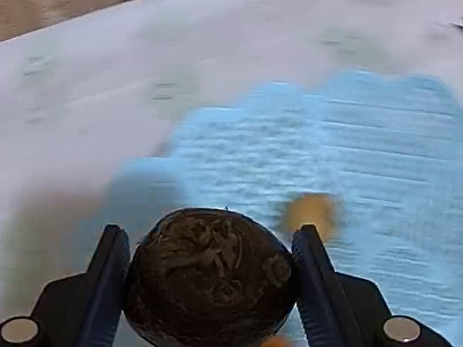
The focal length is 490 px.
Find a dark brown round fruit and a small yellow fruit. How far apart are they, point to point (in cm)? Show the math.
Dark brown round fruit: at (212, 284), depth: about 10.5 cm
Small yellow fruit: at (311, 209), depth: about 21.4 cm
Gap across the image: about 4.6 cm
Depth gap = 21.4 - 10.5 = 10.9 cm
Distance = sqrt(gap across the image^2 + depth gap^2) = sqrt(4.6^2 + 10.9^2) = 11.8 cm
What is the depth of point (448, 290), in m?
0.186
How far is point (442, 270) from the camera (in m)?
0.194
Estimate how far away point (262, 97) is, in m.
0.236
